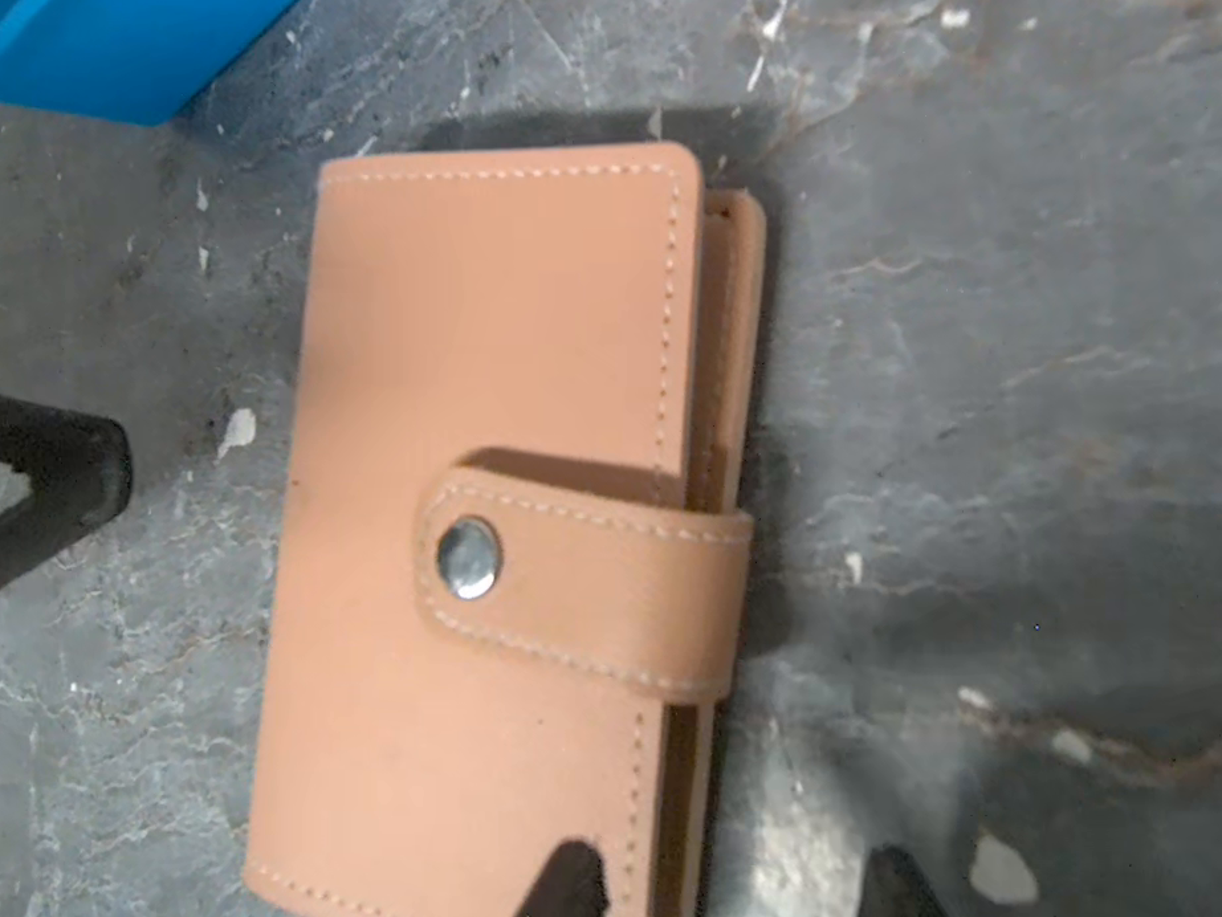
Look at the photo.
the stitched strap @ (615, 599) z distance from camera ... 11 cm.
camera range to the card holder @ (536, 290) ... 12 cm.
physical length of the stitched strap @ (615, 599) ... 4 cm.
